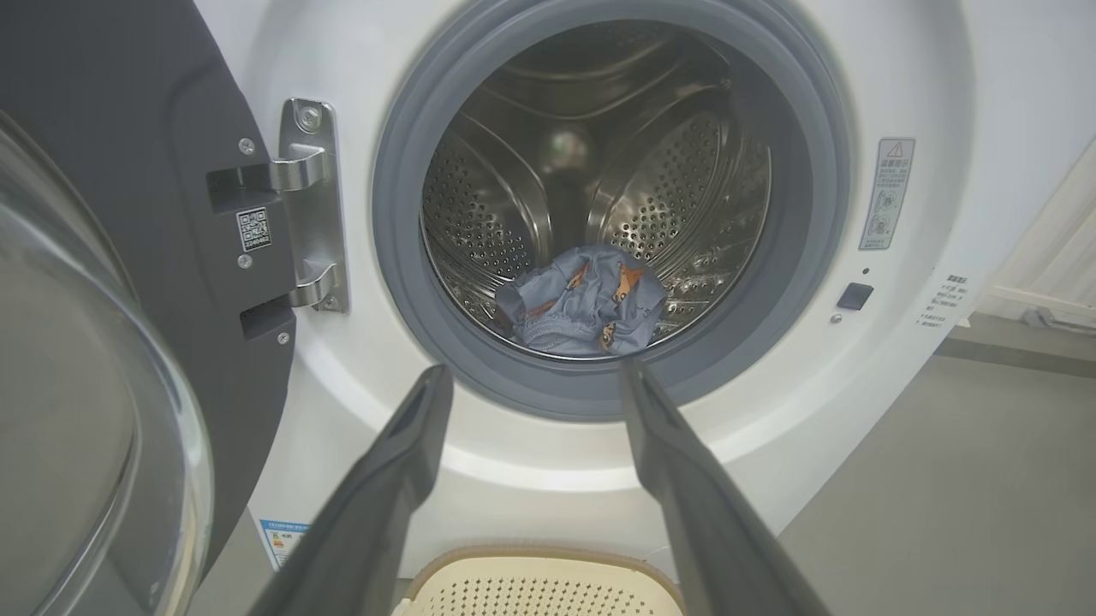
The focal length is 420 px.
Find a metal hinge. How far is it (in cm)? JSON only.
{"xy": [298, 174], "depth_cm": 21.6}
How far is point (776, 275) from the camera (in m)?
0.317
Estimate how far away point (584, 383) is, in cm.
38.3
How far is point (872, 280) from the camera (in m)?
0.307
